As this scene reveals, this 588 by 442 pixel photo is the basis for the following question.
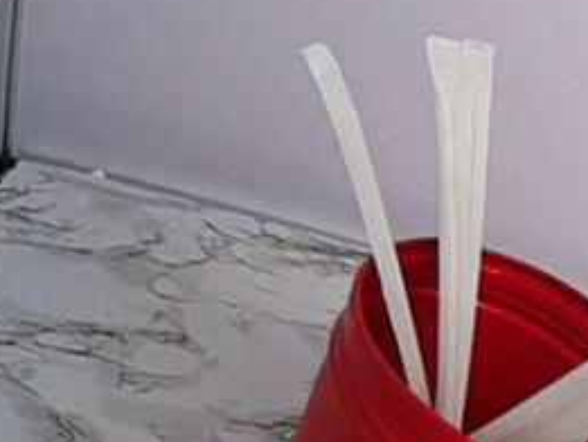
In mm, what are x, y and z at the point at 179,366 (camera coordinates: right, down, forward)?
(-61, 77, 396)

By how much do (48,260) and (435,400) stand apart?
0.29m

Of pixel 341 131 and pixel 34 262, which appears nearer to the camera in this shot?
pixel 341 131

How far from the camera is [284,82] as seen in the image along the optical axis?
55.5 cm

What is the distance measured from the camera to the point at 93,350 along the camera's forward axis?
386 millimetres

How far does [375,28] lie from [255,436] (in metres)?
0.30

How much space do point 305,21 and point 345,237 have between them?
0.17 m

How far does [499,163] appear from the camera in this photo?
566mm

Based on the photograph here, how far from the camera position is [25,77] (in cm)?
56.8

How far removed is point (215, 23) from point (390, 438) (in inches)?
16.32

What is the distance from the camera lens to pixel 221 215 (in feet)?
1.79

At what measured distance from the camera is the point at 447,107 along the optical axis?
0.737 feet

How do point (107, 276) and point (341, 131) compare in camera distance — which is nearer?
point (341, 131)

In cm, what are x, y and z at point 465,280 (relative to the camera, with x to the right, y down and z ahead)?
(5.4, 1.8, 23.6)

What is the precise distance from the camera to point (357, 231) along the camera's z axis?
0.60 meters

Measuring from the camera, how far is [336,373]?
20.8 centimetres

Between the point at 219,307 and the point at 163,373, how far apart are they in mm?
73

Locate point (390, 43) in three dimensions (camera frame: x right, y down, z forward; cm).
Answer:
(7.1, -12.6, 53.5)

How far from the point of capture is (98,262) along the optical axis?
0.46 metres

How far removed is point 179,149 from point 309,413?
38.8 cm
